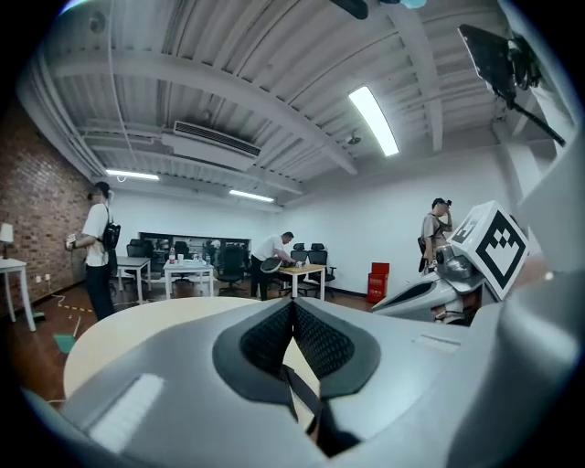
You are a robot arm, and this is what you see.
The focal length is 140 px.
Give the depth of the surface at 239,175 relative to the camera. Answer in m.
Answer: 2.82 meters
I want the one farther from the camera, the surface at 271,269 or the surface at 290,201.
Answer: the surface at 290,201
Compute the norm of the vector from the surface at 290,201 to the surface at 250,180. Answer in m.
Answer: 1.40 meters
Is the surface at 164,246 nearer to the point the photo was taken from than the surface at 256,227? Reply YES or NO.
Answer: YES
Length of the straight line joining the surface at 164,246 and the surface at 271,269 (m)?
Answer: 3.35 meters
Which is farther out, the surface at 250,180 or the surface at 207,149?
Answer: the surface at 250,180
